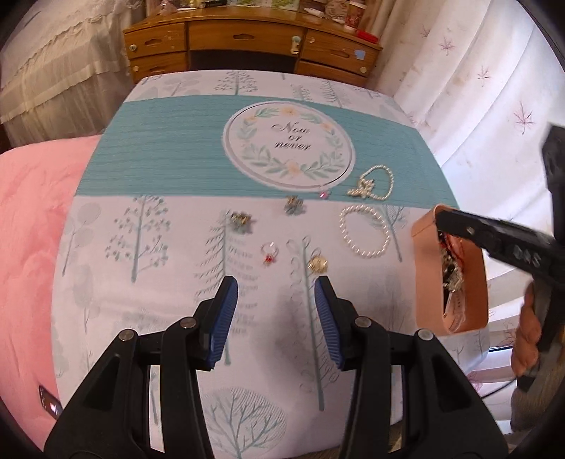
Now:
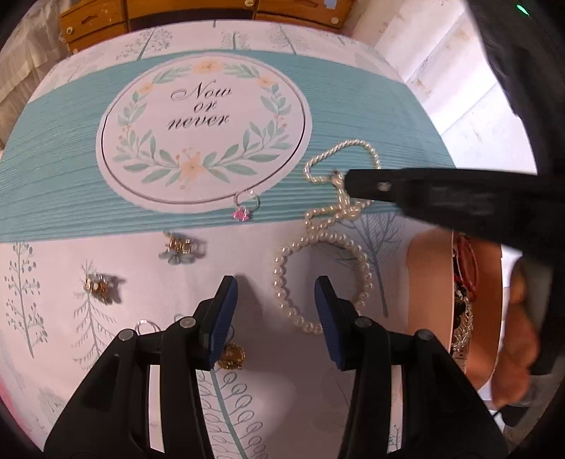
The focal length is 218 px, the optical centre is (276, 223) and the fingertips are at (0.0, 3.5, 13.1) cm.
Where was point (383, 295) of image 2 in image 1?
[397, 248]
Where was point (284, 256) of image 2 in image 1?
[345, 218]
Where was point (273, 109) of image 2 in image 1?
[333, 145]
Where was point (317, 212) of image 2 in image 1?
[361, 199]
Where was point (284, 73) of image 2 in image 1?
[336, 122]
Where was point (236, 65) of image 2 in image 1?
[307, 113]
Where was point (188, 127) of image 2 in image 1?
[288, 148]
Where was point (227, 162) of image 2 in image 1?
[313, 170]
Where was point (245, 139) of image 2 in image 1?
[321, 159]
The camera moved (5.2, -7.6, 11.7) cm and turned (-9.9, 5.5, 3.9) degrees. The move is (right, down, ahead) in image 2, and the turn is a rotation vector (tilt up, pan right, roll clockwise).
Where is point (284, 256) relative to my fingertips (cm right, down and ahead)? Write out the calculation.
Same point in image 1: (345, 218)
Lens distortion: small
Corrected for the turn = (345, 218) rotated by (9.9, -5.5, -3.9) degrees = (322, 176)
Disparity in y = 176 − 256 = -80 px
Pixels from centre = 176 − 223 = -47 px
Depth = (focal length × move down − pixels from centre × move ahead) / disparity = (218 × (-7.6) − (-47) × 11.7) / (-80) = (-1656.8 − (-549.9)) / (-80) = -1106.9 / (-80) = 13.8 cm
Right of the camera = (x − centre x) × depth / focal length = (284 − 276) × 13.8 / 218 = 0.5 cm
Down from the camera = (y − centre y) × depth / focal length = (256 − 223) × 13.8 / 218 = 2.1 cm
From the fingertips = (right, down, depth) − fingertips = (0.5, 2.1, 13.8) − (0.0, 3.5, 13.1) = (0.5, -1.4, 0.7) cm
Between the fingers? maybe
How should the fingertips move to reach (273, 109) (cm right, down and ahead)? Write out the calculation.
Same point in image 1: (333, 145)
Lens distortion: too large to triangulate
Depth by eye ≈ 17.7 cm
Right of the camera ≈ -0.3 cm
Down from the camera ≈ -10.2 cm
From the fingertips = (right, down, depth) − fingertips = (-0.3, -10.2, 17.7) − (0.0, 3.5, 13.1) = (-0.3, -13.7, 4.6) cm
Between the fingers? no
